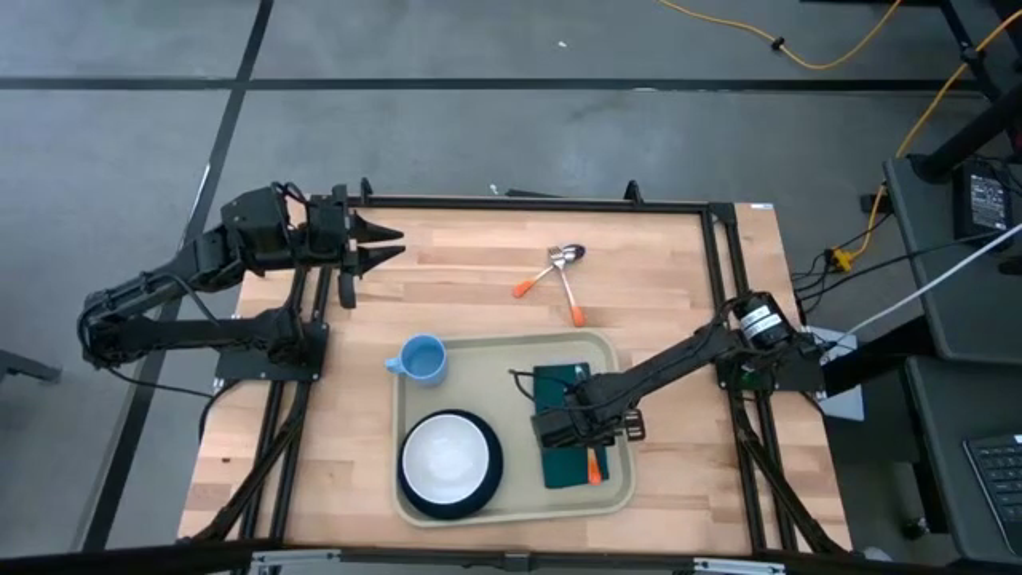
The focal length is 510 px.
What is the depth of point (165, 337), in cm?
80.1
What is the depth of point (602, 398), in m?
0.736
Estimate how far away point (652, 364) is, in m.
0.709
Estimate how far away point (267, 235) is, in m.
0.641
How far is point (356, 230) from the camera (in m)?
0.744
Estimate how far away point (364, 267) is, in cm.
74.9
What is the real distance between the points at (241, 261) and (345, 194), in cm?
17.1
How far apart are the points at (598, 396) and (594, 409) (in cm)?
1.9
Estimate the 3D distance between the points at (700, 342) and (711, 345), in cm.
1.5
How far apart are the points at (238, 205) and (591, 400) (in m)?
0.539
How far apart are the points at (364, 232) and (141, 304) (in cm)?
31.2
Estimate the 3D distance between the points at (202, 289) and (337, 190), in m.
0.228
